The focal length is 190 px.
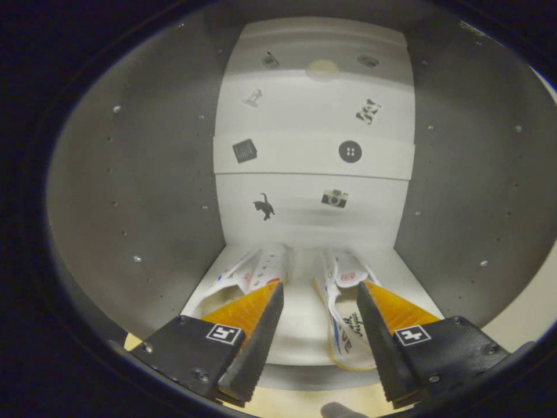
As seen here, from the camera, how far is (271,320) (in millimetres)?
106

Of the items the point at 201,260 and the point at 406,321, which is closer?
the point at 406,321

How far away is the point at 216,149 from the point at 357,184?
258mm

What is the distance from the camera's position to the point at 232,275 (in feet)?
0.629

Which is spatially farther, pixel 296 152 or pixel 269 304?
pixel 296 152

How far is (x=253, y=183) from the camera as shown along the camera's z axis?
31.9 cm

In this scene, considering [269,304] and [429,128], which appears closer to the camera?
[269,304]

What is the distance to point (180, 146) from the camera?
211 mm

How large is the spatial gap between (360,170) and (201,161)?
0.260m

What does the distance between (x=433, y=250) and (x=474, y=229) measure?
9.0 centimetres

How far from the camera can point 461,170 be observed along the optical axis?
13.5 cm

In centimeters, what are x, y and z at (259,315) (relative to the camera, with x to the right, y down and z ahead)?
(-1.6, 7.4, 9.7)

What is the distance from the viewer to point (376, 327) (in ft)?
0.241

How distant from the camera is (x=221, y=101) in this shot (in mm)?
277

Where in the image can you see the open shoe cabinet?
(133,191)

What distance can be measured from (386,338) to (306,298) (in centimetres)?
18.0

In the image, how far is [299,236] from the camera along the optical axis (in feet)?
1.117

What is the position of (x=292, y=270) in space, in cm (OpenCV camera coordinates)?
(2.0, 11.4, 29.1)
